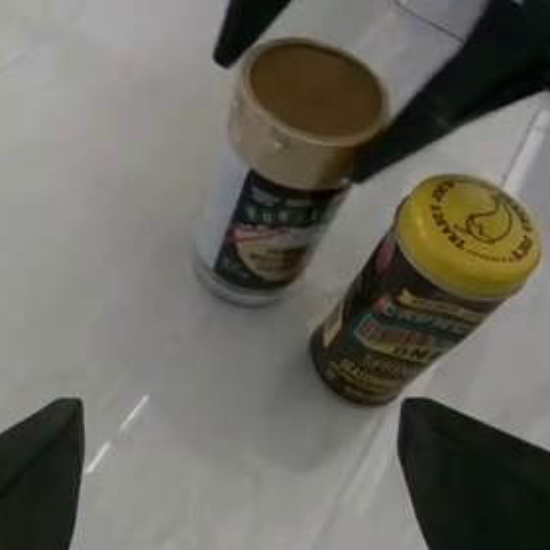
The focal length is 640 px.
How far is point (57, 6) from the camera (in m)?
0.410
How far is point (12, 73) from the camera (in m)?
0.373
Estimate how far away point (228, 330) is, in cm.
30.8
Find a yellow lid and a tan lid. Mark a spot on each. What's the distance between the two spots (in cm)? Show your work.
Yellow lid: pixel (466, 230), depth: about 21.4 cm
Tan lid: pixel (309, 110), depth: about 23.5 cm
Offset in the image plane: about 6.8 cm
Depth offset = 23.5 - 21.4 = 2.1 cm
Total distance = sqrt(offset in the image plane^2 + depth offset^2) = sqrt(6.8^2 + 2.1^2) = 7.1 cm
